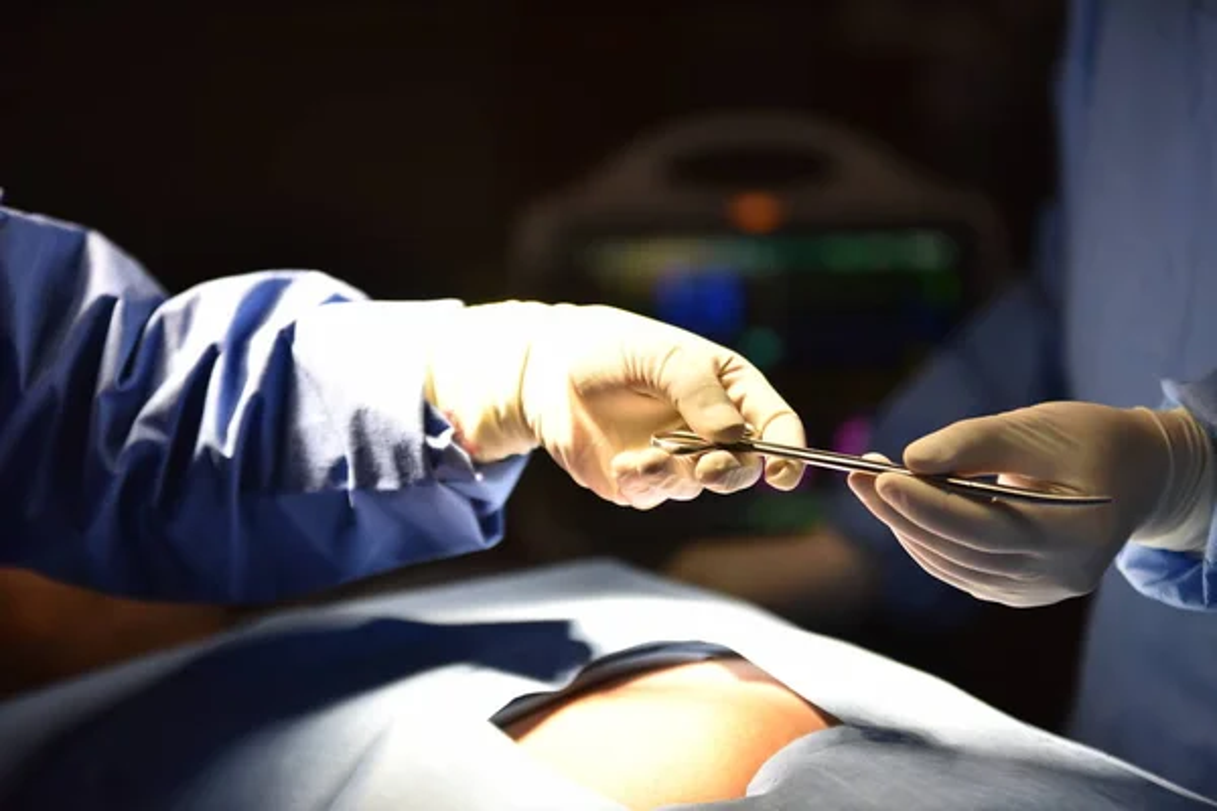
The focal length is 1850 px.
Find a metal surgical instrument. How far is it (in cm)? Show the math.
Position in the image: (871, 467)
Endpoints: (652, 438), (1110, 499)
Size in the image = √((1110 - 652)² + (499 - 438)²) = 462 px
Actual size ≈ 20.9 cm
Distance from the camera = focal length · actual size / size in the image = 1850 · 20.9 / 462 = 83.7 cm
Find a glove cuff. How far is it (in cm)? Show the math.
Position in the image: (485, 378)
Endpoints: (477, 461), (493, 305)
Size in the image = √((493 - 477)² + (461 - 305)²) = 157 px
Actual size ≈ 8.0 cm
Distance from the camera = focal length · actual size / size in the image = 1850 · 8.0 / 157 = 94.3 cm
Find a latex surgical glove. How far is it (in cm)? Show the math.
Position in the image: (605, 400)
Endpoints: (431, 359), (800, 440)
Size in the image = √((800 - 431)² + (440 - 359)²) = 378 px
Actual size ≈ 18.5 cm
Distance from the camera = focal length · actual size / size in the image = 1850 · 18.5 / 378 = 90.5 cm
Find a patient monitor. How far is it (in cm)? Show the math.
Position in the image: (769, 276)
Endpoints: (514, 272), (1009, 272)
Size in the image = 1009 - 514 = 495 px
Actual size ≈ 31.1 cm
Distance from the camera = focal length · actual size / size in the image = 1850 · 31.1 / 495 = 116.2 cm
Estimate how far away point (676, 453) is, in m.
0.850
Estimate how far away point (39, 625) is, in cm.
113.8
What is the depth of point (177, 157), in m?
1.190
